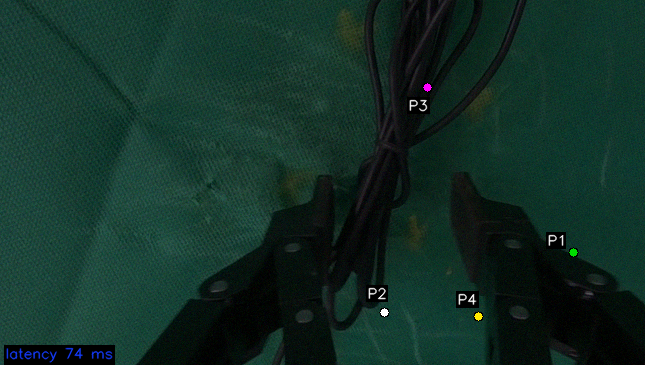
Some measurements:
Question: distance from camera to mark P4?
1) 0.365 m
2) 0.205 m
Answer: 2) 0.205 m

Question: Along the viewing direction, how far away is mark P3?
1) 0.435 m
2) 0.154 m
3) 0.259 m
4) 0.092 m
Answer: 2) 0.154 m

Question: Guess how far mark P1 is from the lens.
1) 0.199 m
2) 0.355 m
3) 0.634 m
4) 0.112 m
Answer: 1) 0.199 m

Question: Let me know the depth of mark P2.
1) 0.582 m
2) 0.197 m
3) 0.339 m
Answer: 2) 0.197 m

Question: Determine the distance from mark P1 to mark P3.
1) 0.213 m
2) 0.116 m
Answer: 2) 0.116 m

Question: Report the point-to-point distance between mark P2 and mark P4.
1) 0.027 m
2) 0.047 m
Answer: 2) 0.047 m

